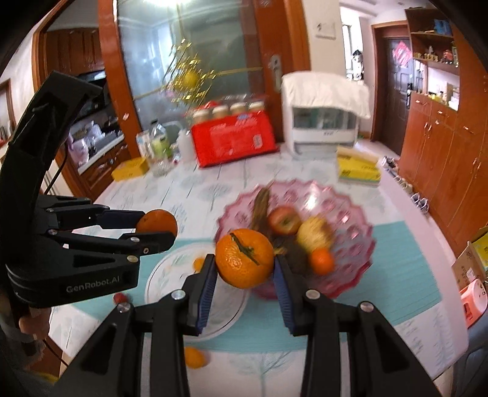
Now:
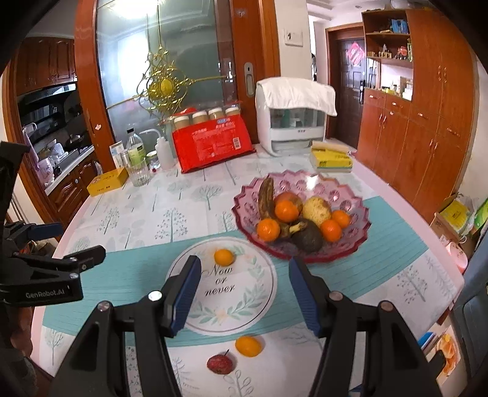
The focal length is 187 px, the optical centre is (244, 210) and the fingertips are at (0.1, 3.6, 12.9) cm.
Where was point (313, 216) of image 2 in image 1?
[305, 240]
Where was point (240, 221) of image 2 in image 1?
[223, 233]
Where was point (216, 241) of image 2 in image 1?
[205, 246]
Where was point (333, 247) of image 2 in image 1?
[318, 283]
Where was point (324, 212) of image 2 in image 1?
[320, 238]
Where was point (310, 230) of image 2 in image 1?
[293, 258]
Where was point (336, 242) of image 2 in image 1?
[324, 277]
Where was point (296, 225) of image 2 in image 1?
[279, 249]
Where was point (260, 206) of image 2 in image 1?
[252, 219]
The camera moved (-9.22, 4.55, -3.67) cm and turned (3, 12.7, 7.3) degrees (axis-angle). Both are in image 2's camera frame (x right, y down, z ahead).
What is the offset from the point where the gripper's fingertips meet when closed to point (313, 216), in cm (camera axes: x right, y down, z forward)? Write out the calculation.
Same point in image 1: (305, 240)
Lens distortion: small
Corrected for the turn = (305, 240) rotated by (-3, -12.7, -7.3) degrees = (266, 243)
Shift in x = 266 - 313 = -47 px
Pixels from centre = 266 - 244 = 22 px
Depth = (focal length * move right - pixels from centre * move ahead) / shift = (187 * (-9.22) - 22 * (-3.67)) / (-47) = (-1724.14 - (-80.74)) / (-47) = -1643.4 / (-47) = 35.0 cm
Right of the camera ~ 13.4 cm
Down from the camera ~ 1.2 cm
From the fingertips = (right, down, depth) - fingertips = (13.4, 1.2, 35.0) - (0.1, 3.6, 12.9) = (13.3, -2.4, 22.1) cm
Would the fingertips close on that exact spot? no
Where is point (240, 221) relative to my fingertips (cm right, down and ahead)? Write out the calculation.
Same point in image 1: (223, 233)
Lens distortion: small
Corrected for the turn = (223, 233) rotated by (-3, -12.7, -7.3) degrees = (183, 250)
Shift in x = 183 - 240 = -57 px
Pixels from centre = 183 - 244 = -61 px
Depth = (focal length * move right - pixels from centre * move ahead) / shift = (187 * (-9.22) - (-61) * (-3.67)) / (-57) = (-1724.14 - 223.87) / (-57) = -1948.01 / (-57) = 34.2 cm
Right of the camera = (x - centre x) * depth / focal length = (240 - 244) * 34.2 / 187 = -0.7 cm
Down from the camera = (y - centre y) * depth / focal length = (221 - 210) * 34.2 / 187 = 2.0 cm
From the fingertips = (right, down, depth) - fingertips = (-0.7, 2.0, 34.2) - (0.1, 3.6, 12.9) = (-0.8, -1.6, 21.3) cm
Would the fingertips close on that exact spot? no
